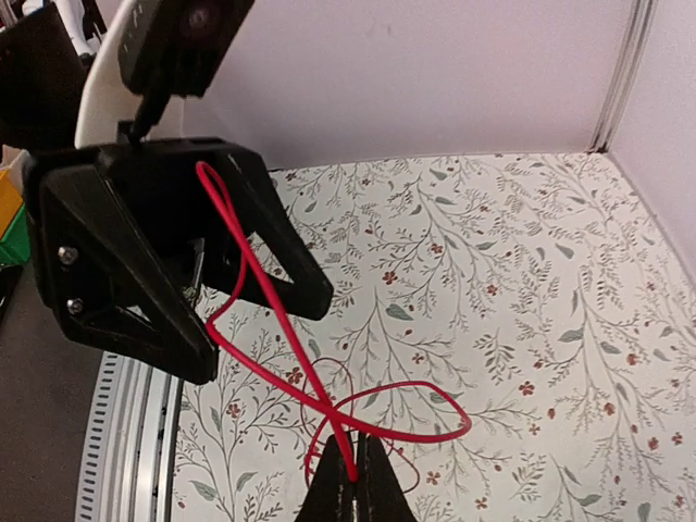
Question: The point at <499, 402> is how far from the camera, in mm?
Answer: about 341 millimetres

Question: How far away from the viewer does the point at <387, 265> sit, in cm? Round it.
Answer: about 46 centimetres

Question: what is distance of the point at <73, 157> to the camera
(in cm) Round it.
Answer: about 11 centimetres

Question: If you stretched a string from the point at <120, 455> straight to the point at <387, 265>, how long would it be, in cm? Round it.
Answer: about 40 centimetres

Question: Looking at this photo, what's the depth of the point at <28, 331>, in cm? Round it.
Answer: about 44 centimetres

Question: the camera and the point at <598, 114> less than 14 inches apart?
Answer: no

